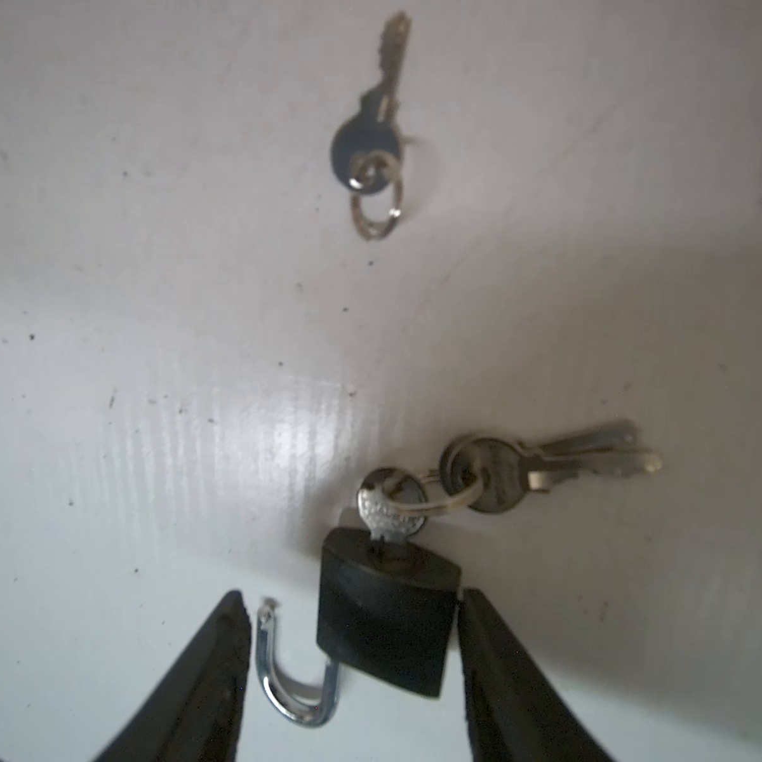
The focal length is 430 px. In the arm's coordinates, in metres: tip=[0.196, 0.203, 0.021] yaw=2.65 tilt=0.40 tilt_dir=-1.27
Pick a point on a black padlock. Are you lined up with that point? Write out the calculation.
Black padlock: at (382, 613)
Where the gripper would land: (353, 604)
Gap right in the image ~ 0.007 m
Gap up in the image ~ 0.000 m
Image right, in the arm's axes = (cos(yaw), sin(yaw)) = (cos(2.65), sin(2.65)) = (-0.882, 0.472)
Image up, in the arm's axes = (-sin(yaw), cos(yaw)) = (-0.472, -0.882)
Move = gap right * image right + gap up * image up = 0.007 * (-0.882, 0.472) + 0.000 * (-0.472, -0.882) = (-0.006, 0.003) m
Target = tip + move = (0.196, 0.203) + (-0.006, 0.003) = (0.190, 0.206) m
Length of the move = sqrt((-0.006)**2 + 0.003**2) = 0.007 m
Lined up (within 0.02 m)? 0.007 < 0.02, so yes
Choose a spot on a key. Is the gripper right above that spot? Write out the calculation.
Key: at (388, 512)
Where the gripper would land: (353, 604)
Gap right in the image ~ 0.007 m
Gap up in the image ~ 0.019 m
Image right, in the arm's axes = (cos(yaw), sin(yaw)) = (cos(2.65), sin(2.65)) = (-0.882, 0.472)
Image up, in the arm's axes = (-sin(yaw), cos(yaw)) = (-0.472, -0.882)
Move = gap right * image right + gap up * image up = 0.007 * (-0.882, 0.472) + 0.019 * (-0.472, -0.882) = (-0.015, -0.013) m
Target = tip + move = (0.196, 0.203) + (-0.015, -0.013) = (0.181, 0.190) m
Length of the move = sqrt((-0.015)**2 + (-0.013)**2) = 0.01985 m
Lined up (within 0.02 m)? 0.01985 < 0.02, so yes
